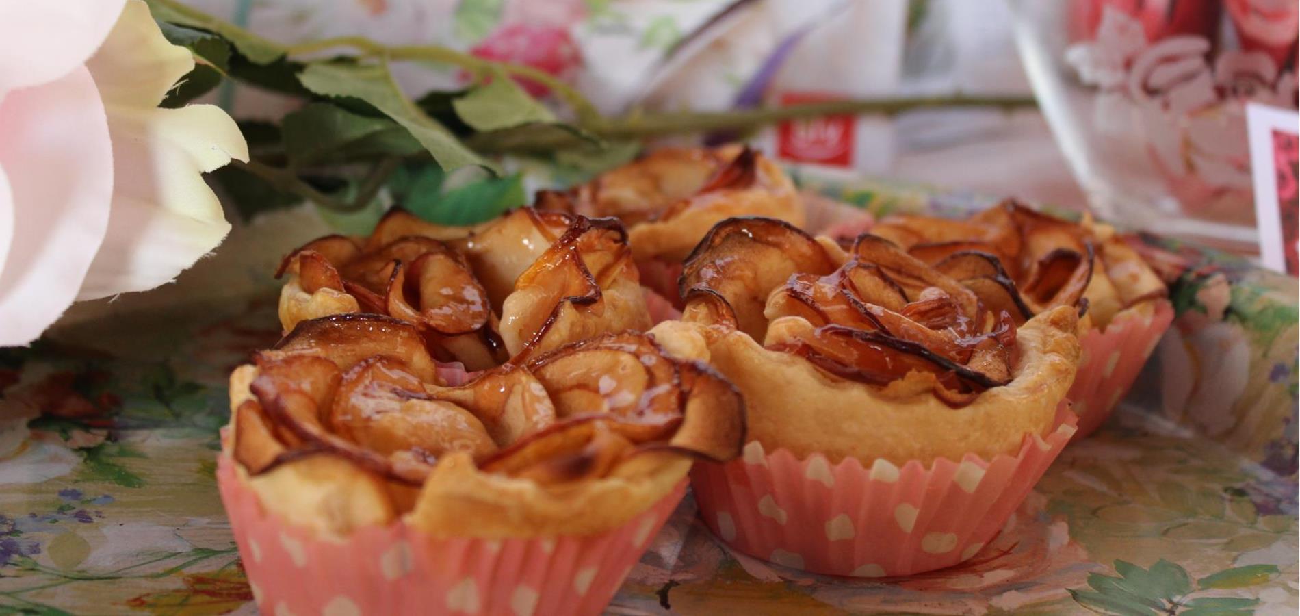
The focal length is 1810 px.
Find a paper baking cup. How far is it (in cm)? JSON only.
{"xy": [870, 507], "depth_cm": 31.5}
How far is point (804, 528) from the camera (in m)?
0.322
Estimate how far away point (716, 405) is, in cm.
27.7
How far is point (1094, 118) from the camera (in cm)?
50.6
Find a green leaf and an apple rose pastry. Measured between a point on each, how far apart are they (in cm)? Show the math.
Green leaf: pixel (391, 107), depth ≈ 38.9 cm
Apple rose pastry: pixel (871, 398), depth ≈ 30.5 cm
Gap across the image ≈ 11.0 cm
Depth gap = 38.9 - 30.5 = 8.4 cm
Total distance = √(gap across the image² + depth gap²) = √(11.0² + 8.4²) = 13.8 cm
